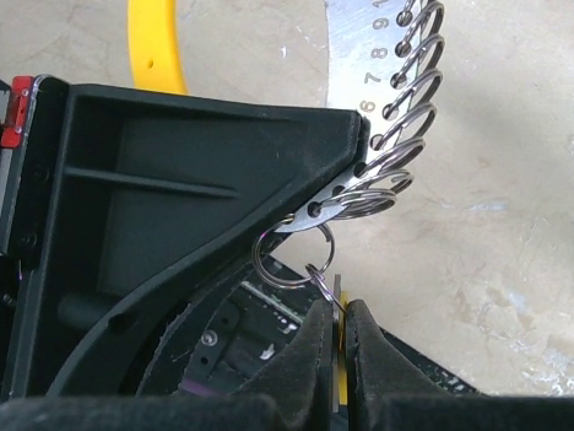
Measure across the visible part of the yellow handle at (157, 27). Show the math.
Actual size ≈ 1.5 cm
Edges: (127, 29), (176, 26)
Size in the image = √((176 − 127)² + (29 − 26)²) = 49 px
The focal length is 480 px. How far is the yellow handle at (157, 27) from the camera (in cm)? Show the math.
Distance from the camera = focal length × actual size ÷ size in the image = 480 × 1.5 ÷ 49 = 14.7 cm
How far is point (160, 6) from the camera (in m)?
0.147
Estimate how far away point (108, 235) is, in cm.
14.4
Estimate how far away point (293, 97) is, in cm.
37.3
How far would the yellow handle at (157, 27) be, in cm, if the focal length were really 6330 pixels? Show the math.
Distance from the camera = focal length × actual size ÷ size in the image = 6330 × 1.5 ÷ 49 = 193.8 cm
